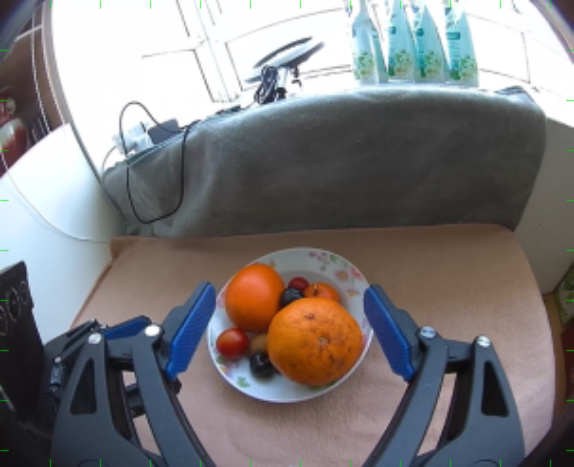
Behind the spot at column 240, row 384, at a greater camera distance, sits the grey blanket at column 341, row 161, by 6.8 centimeters.
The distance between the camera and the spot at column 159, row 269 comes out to 36.8 centimeters.
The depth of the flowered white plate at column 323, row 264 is 25.3 centimeters.
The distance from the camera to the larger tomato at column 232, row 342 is 18.4 centimeters.
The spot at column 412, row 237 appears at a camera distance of 25.5 centimeters.
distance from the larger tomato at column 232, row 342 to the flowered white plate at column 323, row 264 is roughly 13.3 centimeters
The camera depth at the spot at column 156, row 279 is 34.9 centimeters.
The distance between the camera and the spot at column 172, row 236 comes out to 39.1 centimeters.
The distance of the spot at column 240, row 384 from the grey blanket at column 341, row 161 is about 24.6 centimeters.
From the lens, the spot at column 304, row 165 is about 24.1 centimeters away.
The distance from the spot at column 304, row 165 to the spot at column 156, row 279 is 32.9 centimeters.
